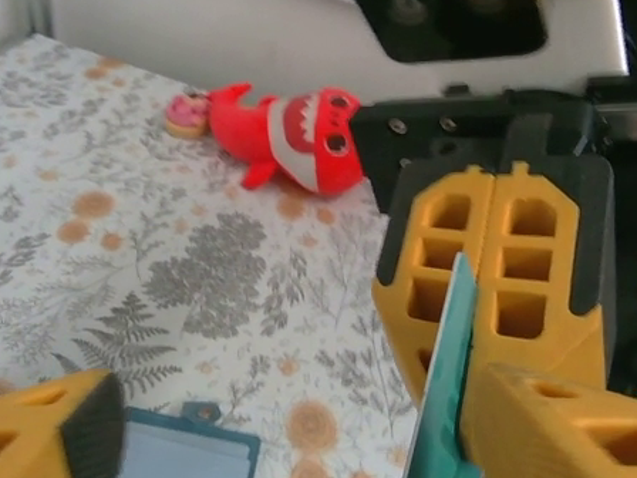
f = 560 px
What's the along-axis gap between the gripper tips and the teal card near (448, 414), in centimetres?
About 1 centimeter.

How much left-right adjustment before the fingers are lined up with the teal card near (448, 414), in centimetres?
3 centimeters right.

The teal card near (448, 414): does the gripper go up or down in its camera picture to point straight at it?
Down.

